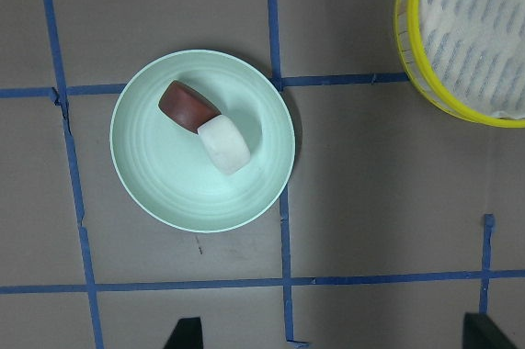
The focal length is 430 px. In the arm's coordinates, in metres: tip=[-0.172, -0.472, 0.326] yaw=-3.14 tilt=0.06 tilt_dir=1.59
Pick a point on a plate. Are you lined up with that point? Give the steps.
Plate: at (166, 195)
Where the gripper would land: (309, 175)
Error right in the image ≈ -0.162 m
Error up in the image ≈ -0.018 m
Image right, in the arm's axes = (cos(yaw), sin(yaw)) = (cos(-3.14), sin(-3.14)) = (-1.000, -0.002)
Image up, in the arm's axes = (-sin(yaw), cos(yaw)) = (0.002, -1.000)
Move = error right × image right + error up × image up = -0.162 × (-1.000, -0.002) + (-0.018) × (0.002, -1.000) = (0.162, 0.018) m
Goal = tip + move = (-0.172, -0.472) + (0.162, 0.018) = (-0.010, -0.454) m
Distance to move = √(0.162² + 0.018²) = 0.163 m
Lined up (within 0.02 m)? 0.163 ≥ 0.02, so no
